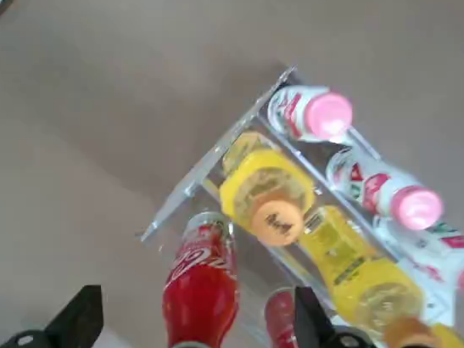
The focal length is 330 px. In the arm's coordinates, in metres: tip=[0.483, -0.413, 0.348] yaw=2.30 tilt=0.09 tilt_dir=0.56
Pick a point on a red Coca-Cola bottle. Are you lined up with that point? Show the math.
Red Coca-Cola bottle: at (200, 292)
Where the gripper would land: (204, 267)
Error right in the picture: about -0.001 m
Error up in the picture: about -0.006 m
Picture right, in the arm's axes = (cos(yaw), sin(yaw)) = (cos(2.30), sin(2.30)) = (-0.666, 0.746)
Picture up, in the arm's axes = (-sin(yaw), cos(yaw)) = (-0.746, -0.666)
Move = error right * picture right + error up * picture up = -0.001 * (-0.666, 0.746) + (-0.006) * (-0.746, -0.666) = (0.005, 0.003) m
Goal = tip + move = (0.483, -0.413) + (0.005, 0.003) = (0.488, -0.410) m
Distance to move = sqrt(0.005^2 + 0.003^2) = 0.006 m
Lined up (within 0.02 m)? 0.006 < 0.02, so yes
